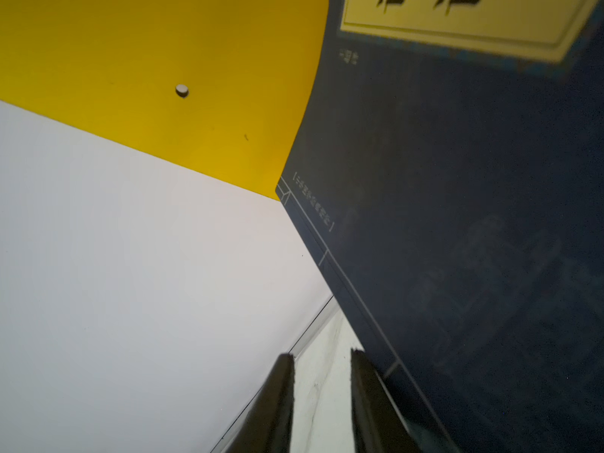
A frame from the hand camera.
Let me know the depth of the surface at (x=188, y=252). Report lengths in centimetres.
27.5 centimetres
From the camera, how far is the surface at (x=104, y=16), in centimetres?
11.1 centimetres
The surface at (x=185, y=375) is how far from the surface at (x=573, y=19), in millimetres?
494 millimetres
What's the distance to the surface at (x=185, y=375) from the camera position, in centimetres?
40.6 centimetres
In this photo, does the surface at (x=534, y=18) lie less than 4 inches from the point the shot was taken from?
yes
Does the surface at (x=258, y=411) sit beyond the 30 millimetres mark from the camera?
yes
